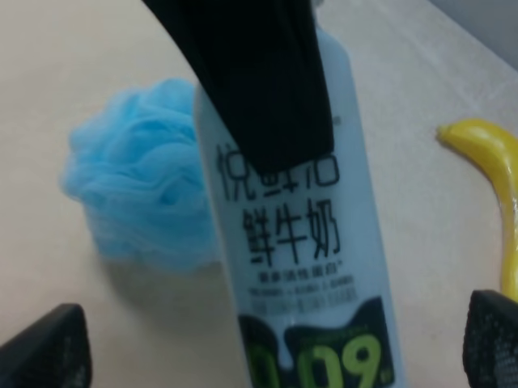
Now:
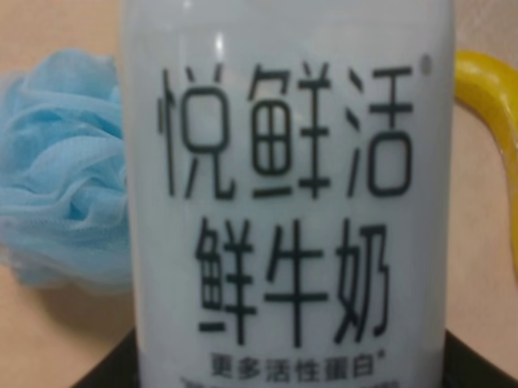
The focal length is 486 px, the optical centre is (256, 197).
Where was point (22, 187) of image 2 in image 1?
[129, 175]
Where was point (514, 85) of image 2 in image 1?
[515, 151]
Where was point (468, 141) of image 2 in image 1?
[473, 192]
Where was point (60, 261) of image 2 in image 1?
[146, 236]
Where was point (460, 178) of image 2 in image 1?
[464, 221]
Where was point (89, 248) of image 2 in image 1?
[170, 229]
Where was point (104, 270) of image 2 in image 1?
[177, 248]
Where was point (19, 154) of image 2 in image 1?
[132, 150]
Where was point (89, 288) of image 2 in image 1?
[155, 266]
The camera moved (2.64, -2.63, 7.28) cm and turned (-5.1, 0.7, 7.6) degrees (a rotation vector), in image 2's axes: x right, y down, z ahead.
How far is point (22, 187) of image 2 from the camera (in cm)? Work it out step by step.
Match in image 1: (129, 175)
Lens distortion: small
Corrected for the turn = (129, 175) rotated by (5.1, -0.7, -7.6) degrees = (117, 149)
Disparity in x = 117 − 22 = 95 px
Pixels from centre = 117 − 256 = -139 px
Depth = (focal length × move right − pixels from centre × move ahead) / disparity = (486 × 2.64 − (-139) × 7.28) / 95 = (1283.04 − (-1011.92)) / 95 = 2294.96 / 95 = 24.2 cm
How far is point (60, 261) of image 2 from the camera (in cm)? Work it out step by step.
Match in image 1: (146, 236)
Lens distortion: small
Corrected for the turn = (146, 236) rotated by (5.1, -0.7, -7.6) degrees = (144, 207)
Disparity in x = 144 − 60 = 84 px
Pixels from centre = 144 − 256 = -112 px
Depth = (focal length × move right − pixels from centre × move ahead) / disparity = (486 × 2.64 − (-112) × 7.28) / 84 = (1283.04 − (-815.36)) / 84 = 2098.4 / 84 = 25.0 cm
